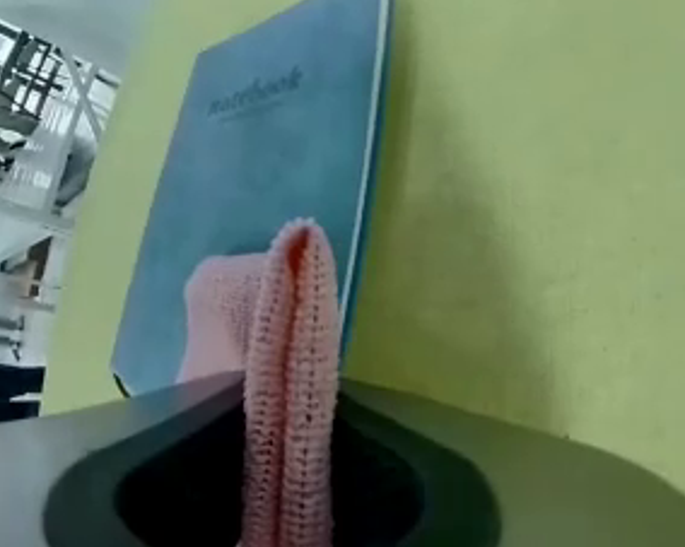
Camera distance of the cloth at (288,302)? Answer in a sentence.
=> The cloth at (288,302) is at a depth of 92 mm.
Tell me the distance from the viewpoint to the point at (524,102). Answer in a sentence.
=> The point at (524,102) appears at a camera distance of 96 mm.
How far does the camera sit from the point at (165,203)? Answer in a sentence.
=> From where the picture was taken, the point at (165,203) is about 187 mm away.
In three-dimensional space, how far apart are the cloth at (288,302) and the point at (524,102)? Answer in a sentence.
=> The Euclidean distance from the cloth at (288,302) to the point at (524,102) measures 88 mm.
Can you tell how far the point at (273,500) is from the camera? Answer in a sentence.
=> The point at (273,500) has a depth from the camera of 86 mm.
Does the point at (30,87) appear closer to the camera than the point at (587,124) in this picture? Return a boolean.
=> False
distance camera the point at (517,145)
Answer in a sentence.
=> The z-distance from the camera to the point at (517,145) is 97 mm.
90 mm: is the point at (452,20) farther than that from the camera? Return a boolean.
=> True
